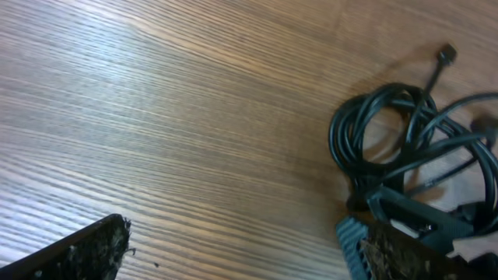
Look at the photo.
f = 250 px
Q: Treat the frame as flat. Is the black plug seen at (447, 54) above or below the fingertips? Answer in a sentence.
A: In the frame, the black plug seen at (447, 54) is above the fingertips.
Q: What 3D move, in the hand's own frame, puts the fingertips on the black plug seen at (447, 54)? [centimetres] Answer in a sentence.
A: In the end effector's own frame, reaching the black plug seen at (447, 54) takes a move of 19.0 cm to the right, 4.1 cm up and 18.1 cm forward.
